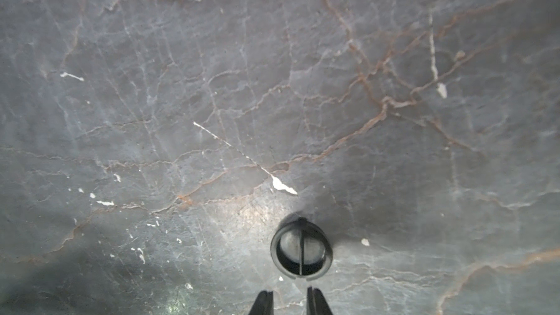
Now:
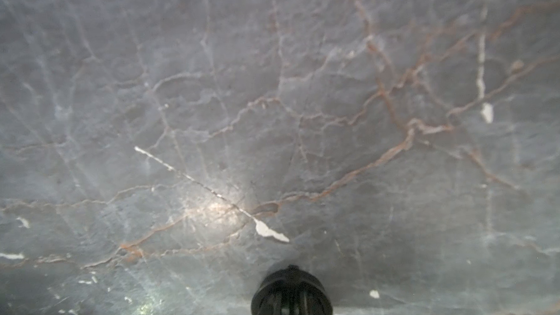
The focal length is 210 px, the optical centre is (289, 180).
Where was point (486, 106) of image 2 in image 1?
[440, 85]
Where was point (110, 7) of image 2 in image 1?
[186, 31]
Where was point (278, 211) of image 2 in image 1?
[289, 169]
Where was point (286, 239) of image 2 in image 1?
[295, 192]
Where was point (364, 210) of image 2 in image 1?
[353, 168]
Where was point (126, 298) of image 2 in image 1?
[177, 239]
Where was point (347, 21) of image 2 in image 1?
[334, 31]
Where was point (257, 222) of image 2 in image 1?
[274, 178]
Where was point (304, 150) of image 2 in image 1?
[307, 122]
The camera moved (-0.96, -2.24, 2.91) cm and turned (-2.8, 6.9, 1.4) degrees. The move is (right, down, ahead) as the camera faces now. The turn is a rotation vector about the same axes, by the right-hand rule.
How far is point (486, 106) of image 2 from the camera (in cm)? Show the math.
In image 1: (440, 85)
Lens distortion: small, but non-square pixels can throw off triangulation
Depth ≈ 6.7 cm
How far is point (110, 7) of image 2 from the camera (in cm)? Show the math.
In image 1: (186, 31)
Lens distortion: small, but non-square pixels can throw off triangulation
Depth ≈ 6.4 cm
